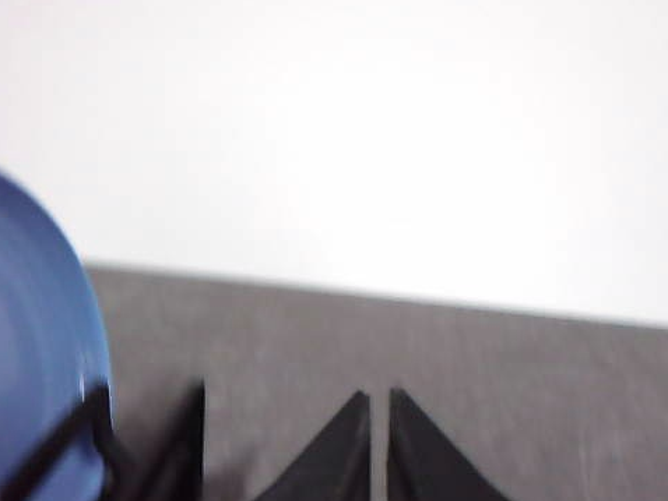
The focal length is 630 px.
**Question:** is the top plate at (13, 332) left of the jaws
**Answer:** Yes

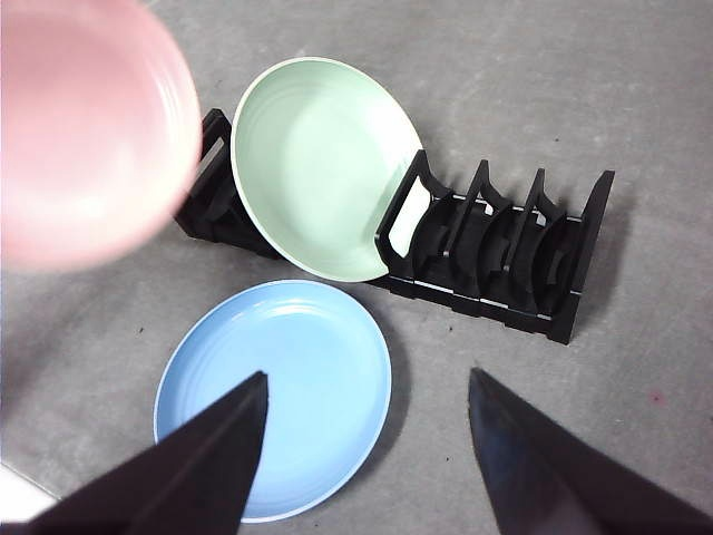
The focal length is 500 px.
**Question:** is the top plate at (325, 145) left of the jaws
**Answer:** Yes

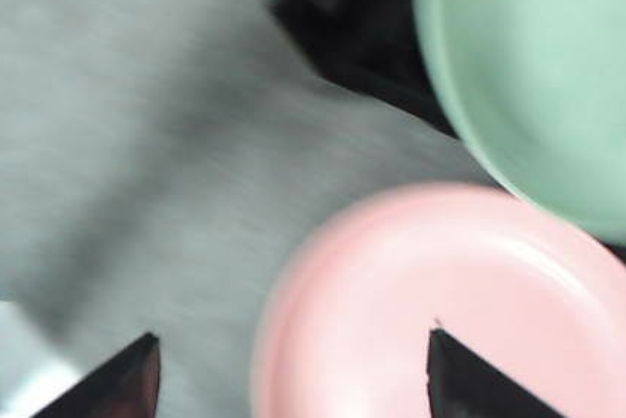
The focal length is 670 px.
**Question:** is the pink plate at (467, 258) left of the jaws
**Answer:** No

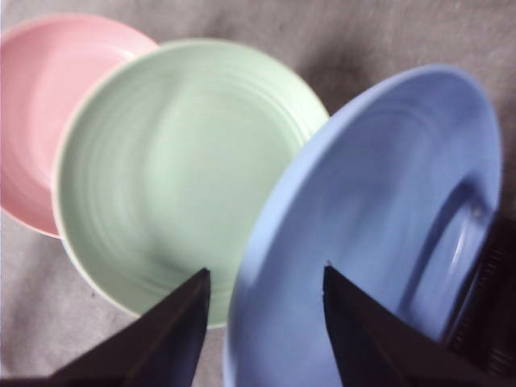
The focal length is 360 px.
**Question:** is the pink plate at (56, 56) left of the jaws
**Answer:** Yes

